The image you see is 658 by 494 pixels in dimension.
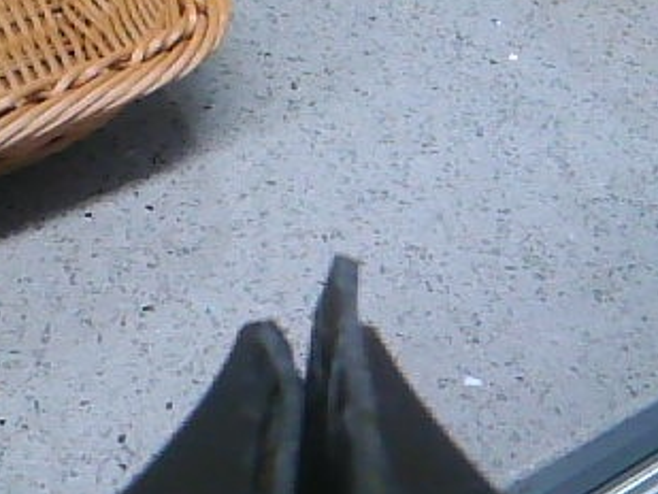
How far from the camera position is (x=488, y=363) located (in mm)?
324

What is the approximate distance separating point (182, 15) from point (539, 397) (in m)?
0.156

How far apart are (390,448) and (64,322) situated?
0.248 metres

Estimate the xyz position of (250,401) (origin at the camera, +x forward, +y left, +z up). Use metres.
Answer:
(0.100, 0.007, -0.015)

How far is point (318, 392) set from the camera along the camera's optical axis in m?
0.111

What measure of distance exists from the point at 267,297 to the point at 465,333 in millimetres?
63

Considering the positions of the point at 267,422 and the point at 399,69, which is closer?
the point at 267,422

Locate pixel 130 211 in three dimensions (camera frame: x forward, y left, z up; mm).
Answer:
(344, 65, 12)

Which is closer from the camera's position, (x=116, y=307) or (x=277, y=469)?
(x=277, y=469)

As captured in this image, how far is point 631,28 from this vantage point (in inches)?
15.82

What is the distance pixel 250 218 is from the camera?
0.346m

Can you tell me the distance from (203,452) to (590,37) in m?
0.342

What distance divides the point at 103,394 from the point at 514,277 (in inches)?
5.26

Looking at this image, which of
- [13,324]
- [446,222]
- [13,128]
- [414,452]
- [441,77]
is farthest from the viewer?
[441,77]

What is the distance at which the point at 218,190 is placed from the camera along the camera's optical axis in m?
0.350

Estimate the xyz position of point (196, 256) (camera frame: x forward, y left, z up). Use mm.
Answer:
(337, 43, -3)

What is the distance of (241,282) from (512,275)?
0.087 metres

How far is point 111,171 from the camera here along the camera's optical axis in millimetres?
351

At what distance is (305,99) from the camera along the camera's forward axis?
37.4 centimetres

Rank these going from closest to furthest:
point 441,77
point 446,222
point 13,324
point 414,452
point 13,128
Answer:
point 414,452, point 13,128, point 13,324, point 446,222, point 441,77

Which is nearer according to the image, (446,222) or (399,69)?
(446,222)

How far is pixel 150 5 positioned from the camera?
33.2 centimetres

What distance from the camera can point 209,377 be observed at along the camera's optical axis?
31.6cm
